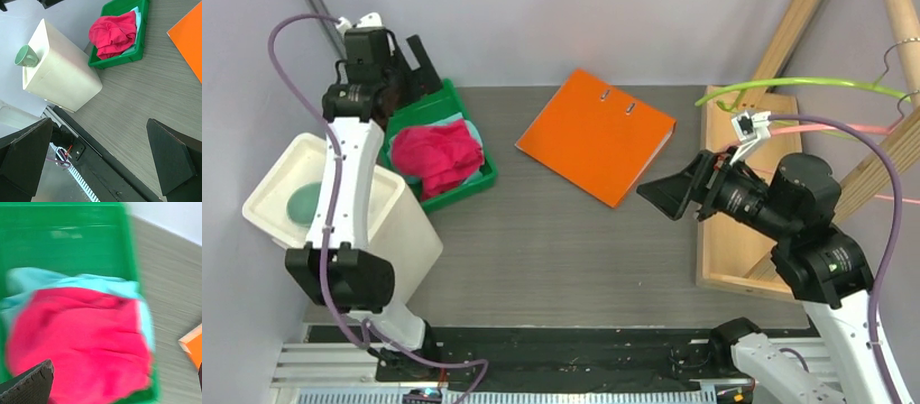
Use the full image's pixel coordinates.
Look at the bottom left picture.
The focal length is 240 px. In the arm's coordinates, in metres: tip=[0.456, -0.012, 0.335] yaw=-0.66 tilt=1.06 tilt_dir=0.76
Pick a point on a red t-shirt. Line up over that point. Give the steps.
Red t-shirt: at (78, 347)
Spot straight below the gripper: (93, 369)
Gap right in the image ≈ -0.021 m
Gap up in the image ≈ 0.029 m
Image right, in the arm's axes = (cos(yaw), sin(yaw)) = (cos(-0.66), sin(-0.66)) = (0.790, -0.613)
Image up, in the arm's axes = (-sin(yaw), cos(yaw)) = (0.613, 0.790)
Move = gap right × image right + gap up × image up = -0.021 × (0.790, -0.613) + 0.029 × (0.613, 0.790) = (0.001, 0.036) m
Goal = tip + move = (0.456, -0.012) + (0.001, 0.036) = (0.457, 0.024) m
Distance to move = √(0.001² + 0.036²) = 0.036 m
Lined up already (within 0.02 m)? 0.036 ≥ 0.02, so no
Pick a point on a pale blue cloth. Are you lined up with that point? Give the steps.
Pale blue cloth: at (29, 281)
Spot straight below the gripper: (93, 369)
Gap right in the image ≈ -0.104 m
Gap up in the image ≈ 0.152 m
Image right, in the arm's axes = (cos(yaw), sin(yaw)) = (cos(-0.66), sin(-0.66)) = (0.790, -0.613)
Image up, in the arm's axes = (-sin(yaw), cos(yaw)) = (0.613, 0.790)
Move = gap right × image right + gap up × image up = -0.104 × (0.790, -0.613) + 0.152 × (0.613, 0.790) = (0.011, 0.184) m
Goal = tip + move = (0.456, -0.012) + (0.011, 0.184) = (0.467, 0.172) m
Distance to move = √(0.011² + 0.184²) = 0.184 m
Lined up (within 0.02 m)? 0.184 ≥ 0.02, so no
